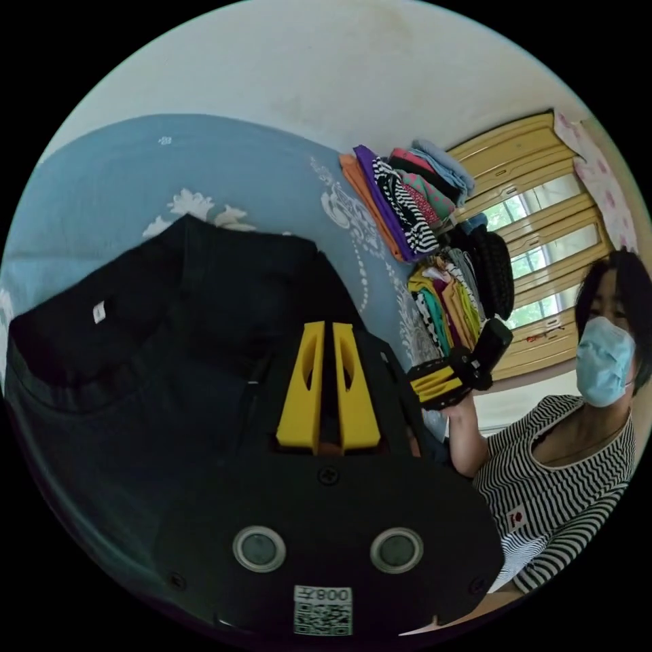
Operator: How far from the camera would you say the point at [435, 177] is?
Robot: 93.8 centimeters.
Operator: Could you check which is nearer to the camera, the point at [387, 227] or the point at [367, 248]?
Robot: The point at [367, 248].
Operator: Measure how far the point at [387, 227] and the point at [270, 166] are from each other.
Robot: 49.6 centimeters.
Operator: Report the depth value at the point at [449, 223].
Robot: 129.0 centimeters.
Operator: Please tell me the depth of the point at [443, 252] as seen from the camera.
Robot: 103.5 centimeters.
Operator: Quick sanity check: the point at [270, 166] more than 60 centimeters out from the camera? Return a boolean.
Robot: False
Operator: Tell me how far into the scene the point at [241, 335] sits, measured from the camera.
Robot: 23.8 centimeters.
